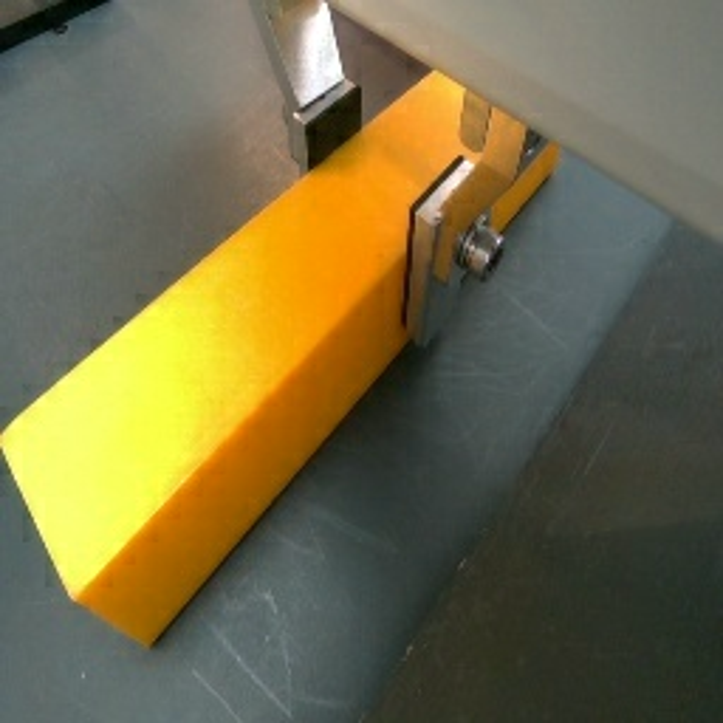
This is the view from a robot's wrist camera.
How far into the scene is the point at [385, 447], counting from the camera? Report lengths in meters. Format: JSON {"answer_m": 0.136}
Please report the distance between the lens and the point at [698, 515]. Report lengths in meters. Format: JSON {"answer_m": 0.088}
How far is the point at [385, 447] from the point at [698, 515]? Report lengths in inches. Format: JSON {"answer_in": 3.0}
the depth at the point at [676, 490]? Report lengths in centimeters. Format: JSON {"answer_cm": 9.4}
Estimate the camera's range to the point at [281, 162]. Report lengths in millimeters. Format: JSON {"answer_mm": 187}
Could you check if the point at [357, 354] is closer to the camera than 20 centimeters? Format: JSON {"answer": true}
